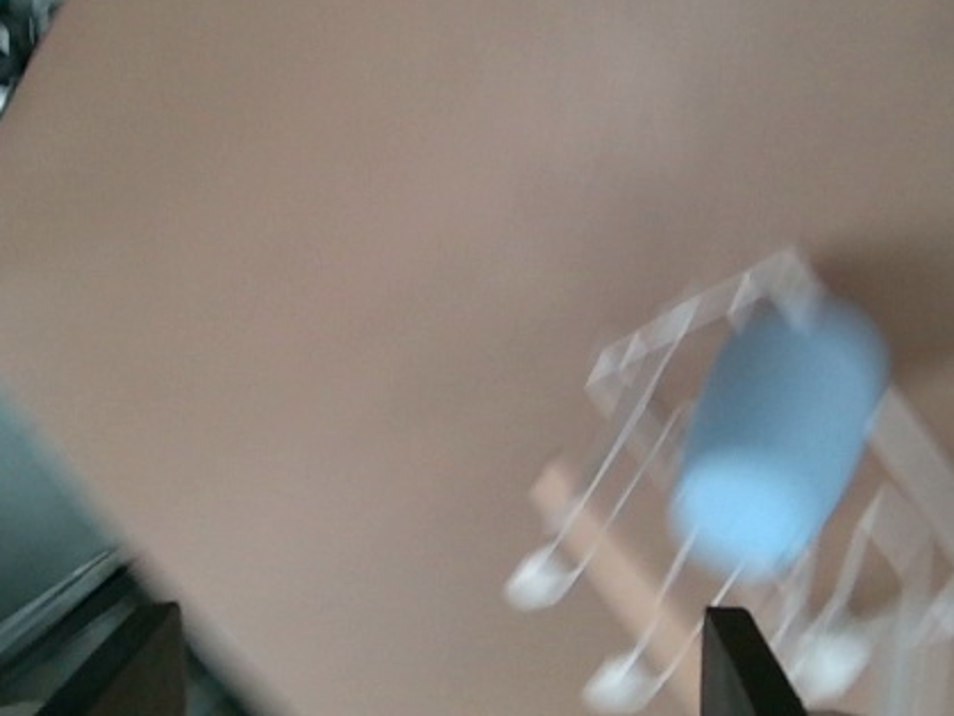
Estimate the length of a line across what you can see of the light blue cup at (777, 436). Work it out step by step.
Actual span ≈ 6.9 cm
Endpoints: (693, 406), (858, 465)
Span in pixels = √((858 - 693)² + (465 - 406)²) = 175 px
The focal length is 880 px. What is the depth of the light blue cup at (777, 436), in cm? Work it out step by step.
Depth = focal length · actual span / span in pixels = 880 · 6.9 / 175 = 34.7 cm
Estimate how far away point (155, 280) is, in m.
0.694
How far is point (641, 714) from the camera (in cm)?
66.6
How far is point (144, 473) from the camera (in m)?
0.832
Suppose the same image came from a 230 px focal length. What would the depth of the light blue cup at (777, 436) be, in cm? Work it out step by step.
Depth = focal length · actual span / span in pixels = 230 · 6.9 / 175 = 9.1 cm
